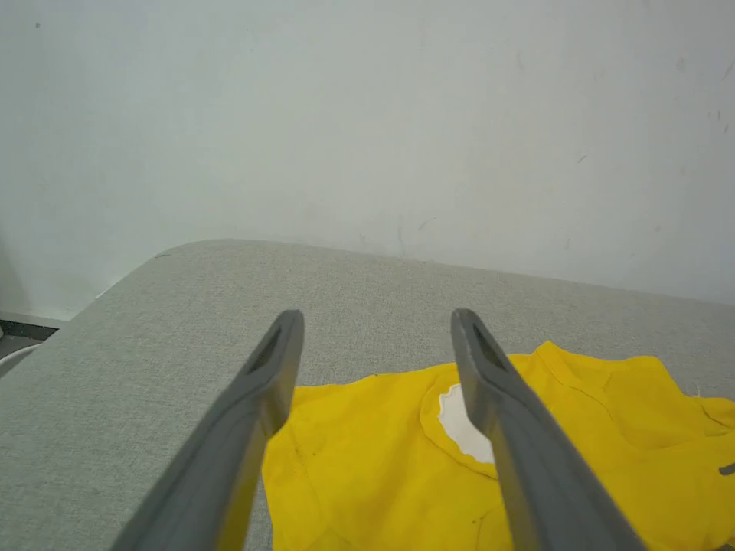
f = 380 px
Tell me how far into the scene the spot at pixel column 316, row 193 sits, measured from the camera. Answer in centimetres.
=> 58.3
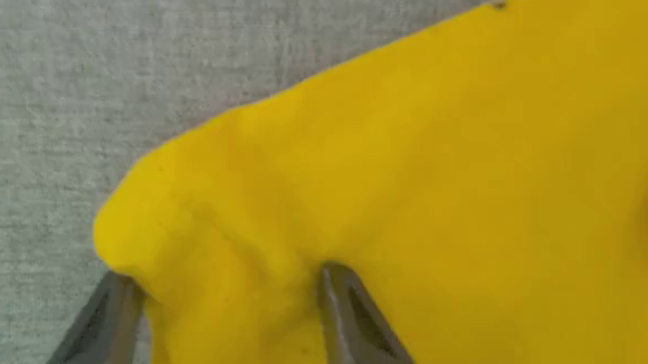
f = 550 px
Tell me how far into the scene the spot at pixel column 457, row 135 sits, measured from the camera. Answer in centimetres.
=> 9.9
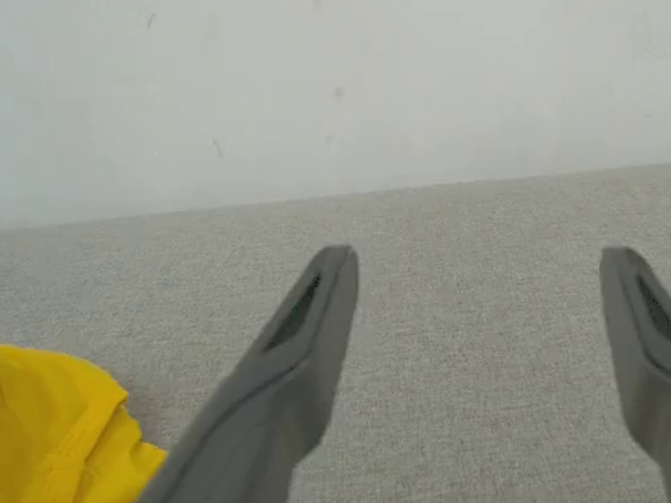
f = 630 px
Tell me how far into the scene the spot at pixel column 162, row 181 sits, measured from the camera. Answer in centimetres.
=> 67.9
